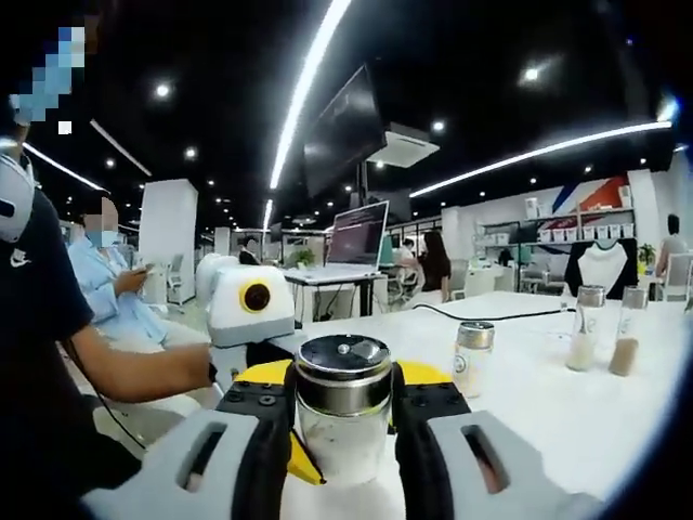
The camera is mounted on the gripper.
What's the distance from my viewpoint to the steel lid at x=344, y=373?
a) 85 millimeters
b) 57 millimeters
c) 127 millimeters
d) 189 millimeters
a)
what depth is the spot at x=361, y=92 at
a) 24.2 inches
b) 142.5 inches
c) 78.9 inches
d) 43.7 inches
a)
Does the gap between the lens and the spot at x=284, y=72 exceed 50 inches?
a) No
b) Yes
b)
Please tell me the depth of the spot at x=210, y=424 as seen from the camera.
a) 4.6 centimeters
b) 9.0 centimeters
a)
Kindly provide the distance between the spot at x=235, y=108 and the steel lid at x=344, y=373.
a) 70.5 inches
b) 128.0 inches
b)
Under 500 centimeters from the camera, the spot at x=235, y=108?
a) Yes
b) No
a)
